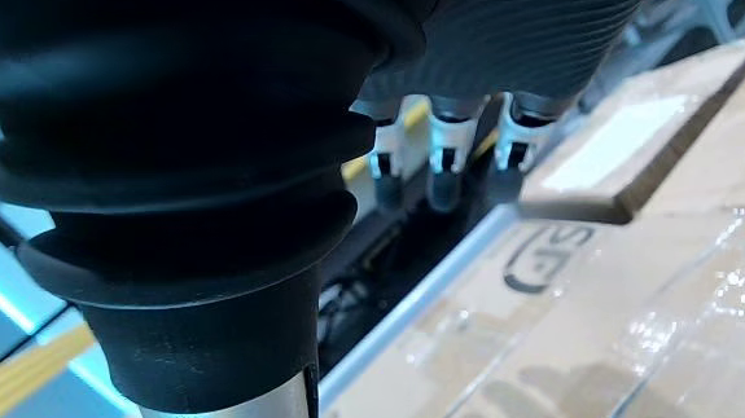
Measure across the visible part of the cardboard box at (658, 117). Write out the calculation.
Physical span ≈ 24.9 cm
Opposite edges: (560, 216), (734, 42)
Span in pixels = √((734 − 560)² + (216 − 42)²) = 246 px
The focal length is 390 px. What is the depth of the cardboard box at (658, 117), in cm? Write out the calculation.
Distance = focal length × physical span / span in pixels = 390 × 24.9 / 246 = 39.5 cm
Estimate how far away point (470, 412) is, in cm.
24.5
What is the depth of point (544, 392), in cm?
21.4
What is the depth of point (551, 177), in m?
0.428
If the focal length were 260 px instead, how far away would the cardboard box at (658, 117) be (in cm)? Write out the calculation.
Distance = focal length × physical span / span in pixels = 260 × 24.9 / 246 = 26.3 cm
